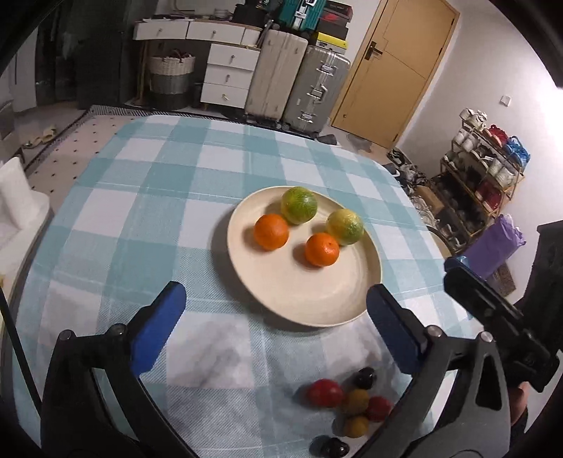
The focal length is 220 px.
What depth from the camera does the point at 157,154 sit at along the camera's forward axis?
0.34 meters

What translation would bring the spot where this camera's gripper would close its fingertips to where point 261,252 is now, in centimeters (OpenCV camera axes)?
(-1.8, 0.5, 14.0)

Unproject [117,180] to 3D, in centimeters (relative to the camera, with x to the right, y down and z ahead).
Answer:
(-25.5, -6.4, 27.5)

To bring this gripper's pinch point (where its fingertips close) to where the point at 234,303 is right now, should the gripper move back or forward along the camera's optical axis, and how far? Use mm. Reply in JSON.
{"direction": "forward", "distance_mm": 89}

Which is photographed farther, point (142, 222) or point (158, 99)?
point (158, 99)

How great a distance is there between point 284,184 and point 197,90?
1.74 m

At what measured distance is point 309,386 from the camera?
0.17m

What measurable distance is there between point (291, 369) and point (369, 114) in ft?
8.91

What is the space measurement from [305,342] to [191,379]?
127mm

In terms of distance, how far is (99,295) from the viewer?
0.17m

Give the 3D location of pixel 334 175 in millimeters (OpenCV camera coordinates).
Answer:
(132, -102, 473)

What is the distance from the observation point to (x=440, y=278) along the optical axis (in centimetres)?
35.7

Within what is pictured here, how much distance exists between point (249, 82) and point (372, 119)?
5.265 feet

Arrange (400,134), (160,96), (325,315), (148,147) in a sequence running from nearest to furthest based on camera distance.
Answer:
1. (325,315)
2. (148,147)
3. (160,96)
4. (400,134)

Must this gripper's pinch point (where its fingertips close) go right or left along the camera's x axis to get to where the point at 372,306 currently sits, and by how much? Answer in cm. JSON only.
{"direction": "right", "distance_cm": 5.0}

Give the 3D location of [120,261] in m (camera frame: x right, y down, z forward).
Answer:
(-0.181, 0.047, 0.201)

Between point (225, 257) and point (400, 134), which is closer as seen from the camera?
point (225, 257)

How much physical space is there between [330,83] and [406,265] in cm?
166.4

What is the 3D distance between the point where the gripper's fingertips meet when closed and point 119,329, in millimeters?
94

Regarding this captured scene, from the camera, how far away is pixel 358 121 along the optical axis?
2.29 meters

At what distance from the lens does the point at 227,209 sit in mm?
308

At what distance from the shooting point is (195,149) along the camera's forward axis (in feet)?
1.26

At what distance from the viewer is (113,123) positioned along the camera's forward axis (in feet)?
4.00

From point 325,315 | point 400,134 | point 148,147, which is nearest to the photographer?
point 325,315

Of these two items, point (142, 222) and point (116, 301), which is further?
point (142, 222)

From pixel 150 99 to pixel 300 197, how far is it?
192.0 centimetres

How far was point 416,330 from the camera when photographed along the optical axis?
0.207 feet
